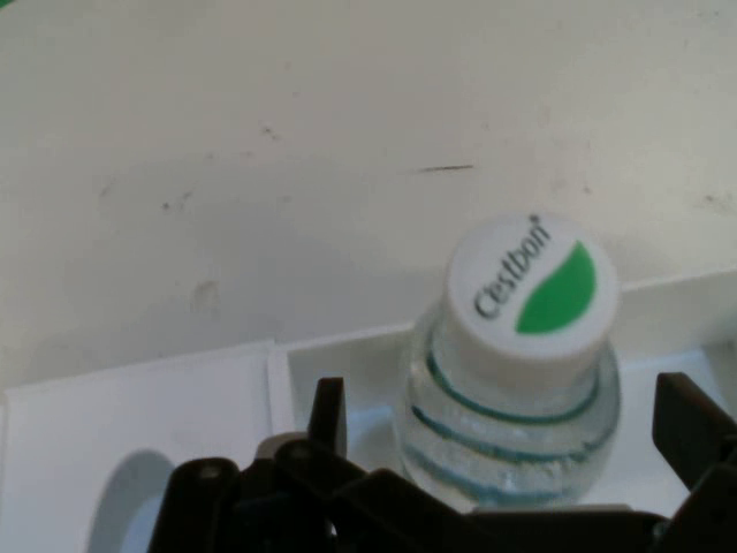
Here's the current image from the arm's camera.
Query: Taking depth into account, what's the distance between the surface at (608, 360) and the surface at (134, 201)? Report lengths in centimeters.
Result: 30.4
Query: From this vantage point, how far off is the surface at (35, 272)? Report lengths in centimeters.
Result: 37.6
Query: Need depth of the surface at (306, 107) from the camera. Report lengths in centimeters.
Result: 41.8
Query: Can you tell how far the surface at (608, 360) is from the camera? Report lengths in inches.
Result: 6.5
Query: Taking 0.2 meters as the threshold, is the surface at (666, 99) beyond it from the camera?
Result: yes
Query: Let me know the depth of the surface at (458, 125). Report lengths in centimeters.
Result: 40.1
